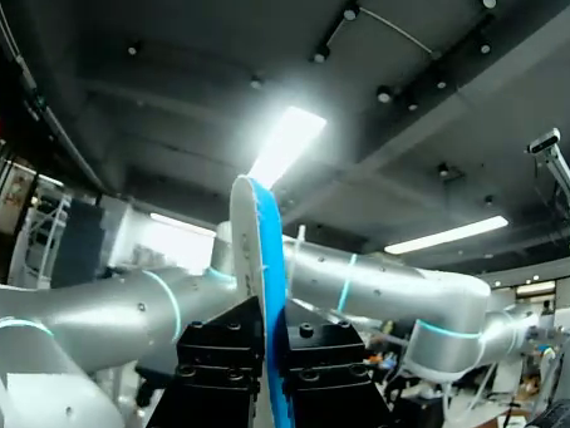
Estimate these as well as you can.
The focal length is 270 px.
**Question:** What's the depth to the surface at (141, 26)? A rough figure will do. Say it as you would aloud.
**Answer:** one hundred fifty-six centimetres

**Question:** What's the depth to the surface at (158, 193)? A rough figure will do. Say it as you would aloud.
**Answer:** four hundred forty centimetres

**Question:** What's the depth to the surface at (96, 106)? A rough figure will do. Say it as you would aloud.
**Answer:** two hundred forty-eight centimetres

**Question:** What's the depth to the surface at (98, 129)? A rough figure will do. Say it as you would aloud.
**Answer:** two hundred ninety-two centimetres

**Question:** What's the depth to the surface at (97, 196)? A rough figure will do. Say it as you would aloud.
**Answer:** four hundred forty-seven centimetres

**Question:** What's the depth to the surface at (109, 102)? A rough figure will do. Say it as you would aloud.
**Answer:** two hundred forty-two centimetres

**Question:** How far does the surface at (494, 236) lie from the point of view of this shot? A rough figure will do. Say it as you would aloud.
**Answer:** three hundred fifty-nine centimetres

